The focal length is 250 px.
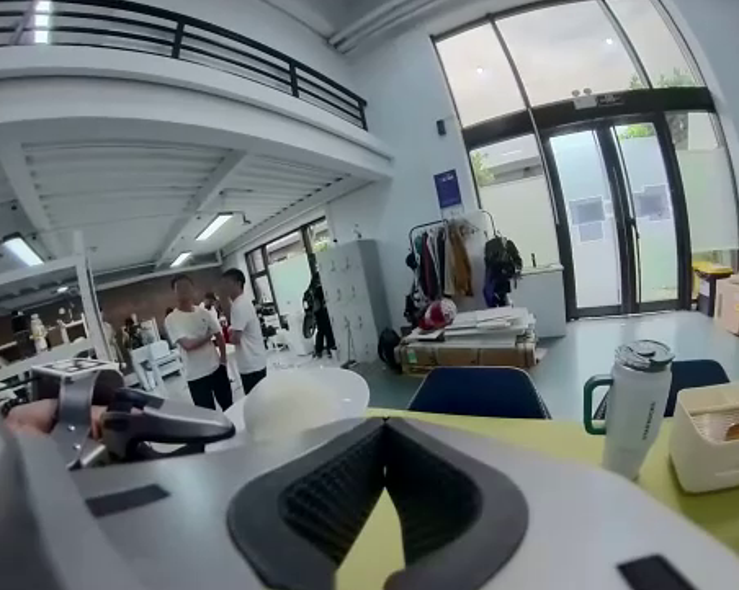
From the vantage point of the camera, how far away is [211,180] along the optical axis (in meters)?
2.48

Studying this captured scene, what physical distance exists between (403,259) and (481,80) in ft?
9.22

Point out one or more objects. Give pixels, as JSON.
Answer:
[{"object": "plate", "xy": [298, 396]}]

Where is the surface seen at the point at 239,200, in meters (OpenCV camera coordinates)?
(-2.059, -1.494, 3.587)

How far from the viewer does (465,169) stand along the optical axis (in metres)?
2.83

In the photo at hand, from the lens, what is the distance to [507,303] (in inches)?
98.91

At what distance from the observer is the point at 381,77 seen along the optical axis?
10.314ft

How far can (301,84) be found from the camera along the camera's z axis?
2.46m

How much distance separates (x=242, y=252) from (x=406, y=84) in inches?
193.17

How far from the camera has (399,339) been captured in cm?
265.8

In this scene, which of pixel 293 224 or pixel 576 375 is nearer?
pixel 576 375

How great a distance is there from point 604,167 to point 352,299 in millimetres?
3846

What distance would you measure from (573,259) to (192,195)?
197.56 inches

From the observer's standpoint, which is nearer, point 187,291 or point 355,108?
point 187,291

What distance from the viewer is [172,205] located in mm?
2914

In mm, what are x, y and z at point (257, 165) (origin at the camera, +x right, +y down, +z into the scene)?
(-1374, -1566, 2721)

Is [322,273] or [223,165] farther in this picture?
[322,273]

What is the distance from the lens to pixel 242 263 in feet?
18.75
